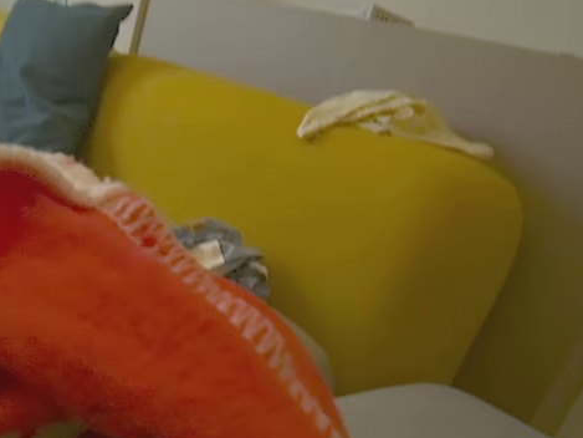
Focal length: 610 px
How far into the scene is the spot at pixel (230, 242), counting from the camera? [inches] The camera sees the spot at pixel (230, 242) at a depth of 38.3 in.
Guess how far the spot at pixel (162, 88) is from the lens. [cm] The spot at pixel (162, 88) is at a depth of 130.6 cm.
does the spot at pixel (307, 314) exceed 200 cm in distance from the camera no
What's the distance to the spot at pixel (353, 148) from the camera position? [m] Measured from the camera, the spot at pixel (353, 148) is 1.022 m away.
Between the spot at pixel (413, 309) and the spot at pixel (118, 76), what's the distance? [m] The spot at pixel (118, 76) lies at a distance from the spot at pixel (413, 309) of about 0.870 m.
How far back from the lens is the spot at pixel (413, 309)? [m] The depth of the spot at pixel (413, 309) is 0.948 m.
